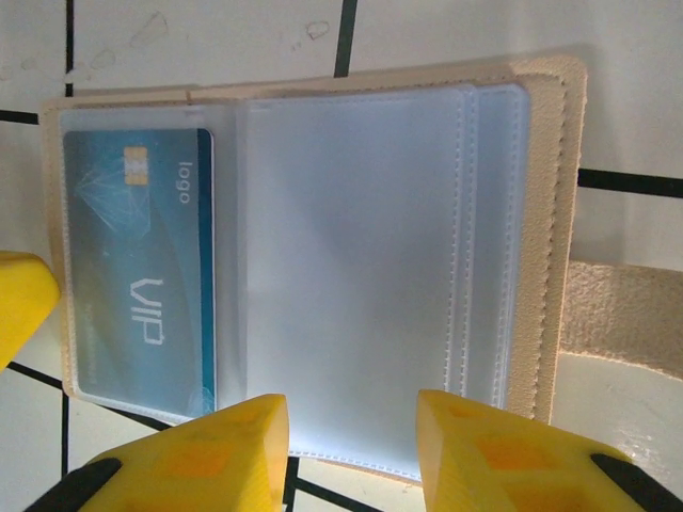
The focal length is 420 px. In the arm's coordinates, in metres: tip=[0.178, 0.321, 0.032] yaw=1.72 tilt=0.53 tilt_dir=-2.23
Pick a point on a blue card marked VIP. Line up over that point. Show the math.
Blue card marked VIP: pixel (139, 266)
Spot straight below the gripper: (373, 389)
Gap right in the image: about -0.071 m
Gap up in the image: about 0.031 m
Image right, in the arm's axes = (cos(yaw), sin(yaw)) = (cos(1.72), sin(1.72)) = (-0.149, 0.989)
Image up, in the arm's axes = (-sin(yaw), cos(yaw)) = (-0.989, -0.149)
Move = gap right * image right + gap up * image up = -0.071 * (-0.149, 0.989) + 0.031 * (-0.989, -0.149) = (-0.020, -0.075) m
Target = tip + move = (0.178, 0.321) + (-0.020, -0.075) = (0.158, 0.246) m
Distance to move = sqrt((-0.020)^2 + (-0.075)^2) = 0.078 m
Lined up to begin with (within 0.02 m)? 0.078 >= 0.02, so no
